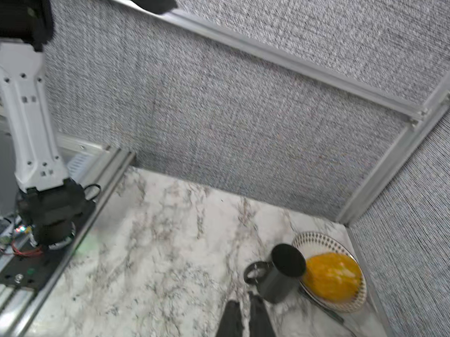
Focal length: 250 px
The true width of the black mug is 0.08 metres.
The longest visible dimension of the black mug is 0.12 metres.
